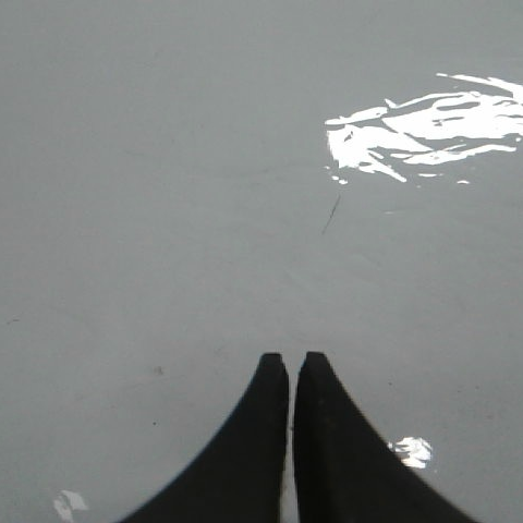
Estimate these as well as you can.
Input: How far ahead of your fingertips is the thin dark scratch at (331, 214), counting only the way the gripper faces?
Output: 9.2 cm or so.
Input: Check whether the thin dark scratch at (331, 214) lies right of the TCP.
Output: yes
